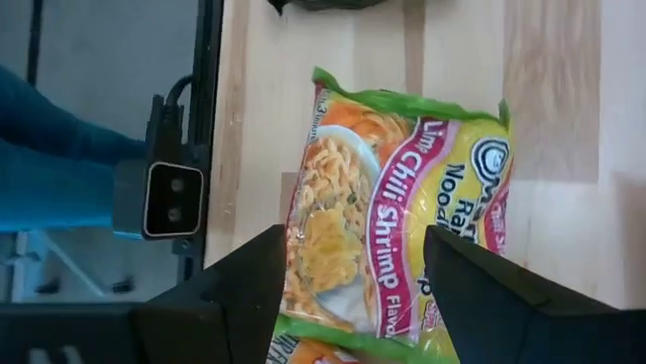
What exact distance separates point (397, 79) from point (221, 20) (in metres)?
0.140

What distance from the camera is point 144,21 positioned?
121.5cm

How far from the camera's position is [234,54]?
0.237 metres

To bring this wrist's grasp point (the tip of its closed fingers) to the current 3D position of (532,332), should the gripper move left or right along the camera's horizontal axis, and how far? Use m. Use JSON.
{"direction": "right", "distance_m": 0.026}

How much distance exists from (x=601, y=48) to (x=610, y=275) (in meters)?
0.119

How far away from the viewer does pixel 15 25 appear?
142.3 centimetres

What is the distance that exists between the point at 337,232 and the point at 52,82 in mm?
1688

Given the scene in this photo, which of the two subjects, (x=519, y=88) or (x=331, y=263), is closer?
(x=331, y=263)

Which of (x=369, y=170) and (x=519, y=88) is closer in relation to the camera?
(x=369, y=170)

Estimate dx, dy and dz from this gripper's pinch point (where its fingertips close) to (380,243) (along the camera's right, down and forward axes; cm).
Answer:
(1.2, 0.8, 3.8)

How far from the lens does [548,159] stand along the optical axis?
0.176 m

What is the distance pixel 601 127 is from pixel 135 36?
1461 millimetres

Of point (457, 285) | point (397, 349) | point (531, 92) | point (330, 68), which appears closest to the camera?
point (457, 285)

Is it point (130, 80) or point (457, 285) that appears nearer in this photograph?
point (457, 285)

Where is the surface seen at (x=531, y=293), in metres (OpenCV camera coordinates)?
(0.039, 0.021, 0.063)

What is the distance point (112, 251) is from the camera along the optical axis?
3.462ft

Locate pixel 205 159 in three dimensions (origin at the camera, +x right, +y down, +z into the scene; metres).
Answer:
(-0.088, -0.018, 0.234)

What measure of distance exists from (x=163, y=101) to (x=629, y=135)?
0.867 ft

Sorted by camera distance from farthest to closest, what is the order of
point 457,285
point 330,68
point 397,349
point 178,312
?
point 330,68 > point 397,349 > point 457,285 > point 178,312

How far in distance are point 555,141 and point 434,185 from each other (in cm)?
8.6

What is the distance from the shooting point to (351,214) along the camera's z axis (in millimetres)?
154

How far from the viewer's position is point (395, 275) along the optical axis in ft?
0.478

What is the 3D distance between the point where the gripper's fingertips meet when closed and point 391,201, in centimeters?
4.3

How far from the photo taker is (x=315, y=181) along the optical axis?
6.49 inches

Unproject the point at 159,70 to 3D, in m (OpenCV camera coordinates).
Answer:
(-0.606, -0.408, 1.168)

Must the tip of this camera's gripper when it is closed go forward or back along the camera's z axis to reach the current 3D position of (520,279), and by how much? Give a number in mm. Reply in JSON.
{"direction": "back", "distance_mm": 40}

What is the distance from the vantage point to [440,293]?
0.305 feet
